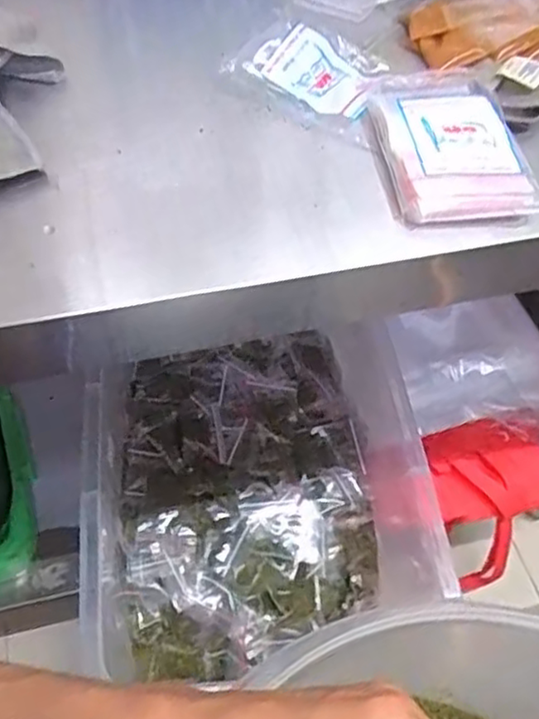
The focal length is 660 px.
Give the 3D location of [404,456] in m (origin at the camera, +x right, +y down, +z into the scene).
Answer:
(0.164, 0.117, 0.842)

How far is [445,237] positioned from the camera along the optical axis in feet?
1.298

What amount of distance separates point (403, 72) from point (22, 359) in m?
0.336

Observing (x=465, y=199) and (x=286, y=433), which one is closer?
(x=465, y=199)

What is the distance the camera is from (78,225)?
1.277 feet

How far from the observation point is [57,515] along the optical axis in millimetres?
914

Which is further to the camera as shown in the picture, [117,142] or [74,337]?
[117,142]

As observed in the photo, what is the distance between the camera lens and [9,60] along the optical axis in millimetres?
446

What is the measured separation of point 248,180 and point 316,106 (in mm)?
87

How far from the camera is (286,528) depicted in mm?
792

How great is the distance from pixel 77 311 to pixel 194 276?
6.9cm

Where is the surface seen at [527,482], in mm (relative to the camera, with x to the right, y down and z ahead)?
(330, 155, 901)

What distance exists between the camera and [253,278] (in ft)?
1.228

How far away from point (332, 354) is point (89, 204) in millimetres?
583

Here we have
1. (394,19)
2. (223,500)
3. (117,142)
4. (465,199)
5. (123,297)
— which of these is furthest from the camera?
(223,500)

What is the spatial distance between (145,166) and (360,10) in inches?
9.92

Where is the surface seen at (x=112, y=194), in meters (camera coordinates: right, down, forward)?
(-0.100, -0.105, 0.404)

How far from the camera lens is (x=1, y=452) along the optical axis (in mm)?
940

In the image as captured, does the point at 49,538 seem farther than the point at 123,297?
Yes

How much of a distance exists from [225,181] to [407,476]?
531 millimetres

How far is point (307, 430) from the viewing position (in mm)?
843

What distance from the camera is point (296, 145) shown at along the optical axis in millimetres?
439

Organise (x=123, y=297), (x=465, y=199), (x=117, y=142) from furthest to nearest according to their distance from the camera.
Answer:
(x=117, y=142)
(x=465, y=199)
(x=123, y=297)
